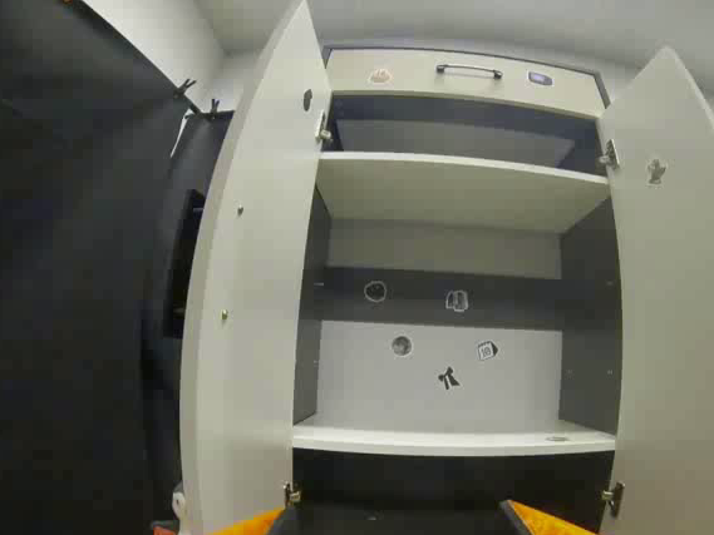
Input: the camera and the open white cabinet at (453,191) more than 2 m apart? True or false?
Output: false
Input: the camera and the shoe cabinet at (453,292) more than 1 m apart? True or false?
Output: false
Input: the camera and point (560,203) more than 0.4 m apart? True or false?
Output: true
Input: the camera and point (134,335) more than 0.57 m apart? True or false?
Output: true
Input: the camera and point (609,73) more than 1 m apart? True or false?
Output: true
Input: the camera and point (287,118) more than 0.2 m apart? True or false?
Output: true
